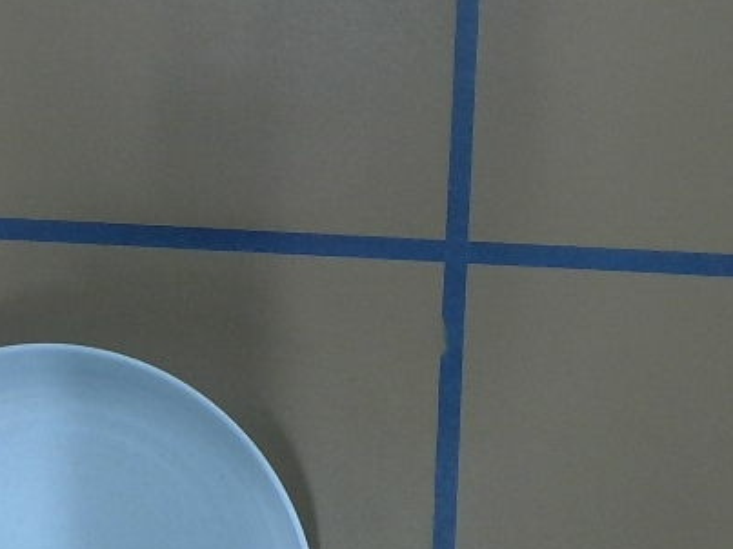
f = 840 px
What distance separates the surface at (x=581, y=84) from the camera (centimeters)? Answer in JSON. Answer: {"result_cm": 38.3}
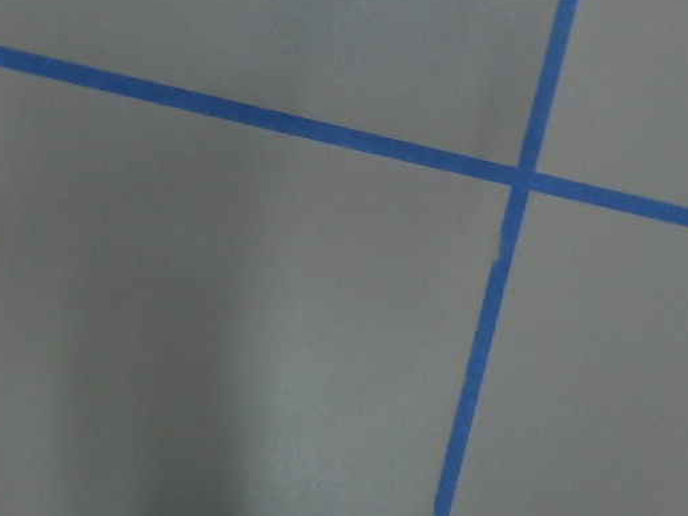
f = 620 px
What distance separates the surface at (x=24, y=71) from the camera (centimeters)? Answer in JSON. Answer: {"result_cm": 29.3}
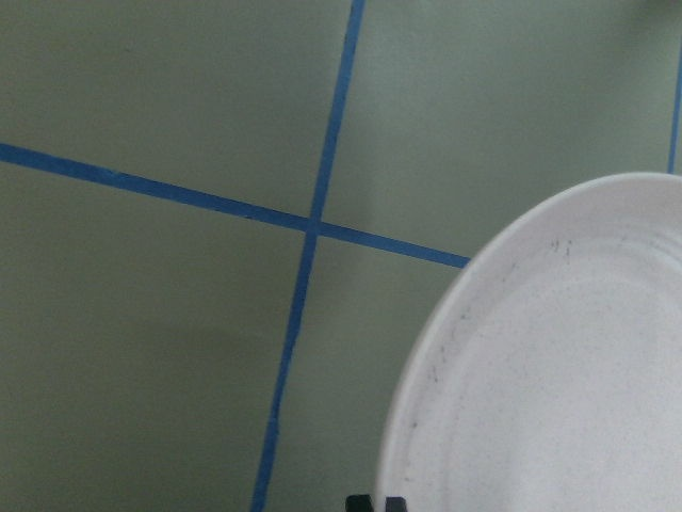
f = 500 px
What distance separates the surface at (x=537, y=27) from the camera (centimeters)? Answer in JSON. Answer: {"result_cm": 45.0}
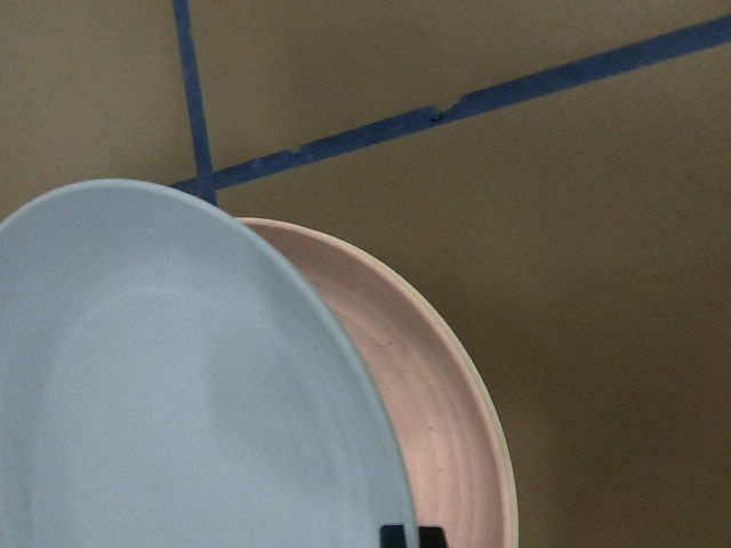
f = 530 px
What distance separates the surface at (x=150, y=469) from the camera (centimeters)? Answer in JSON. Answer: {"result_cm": 19.3}
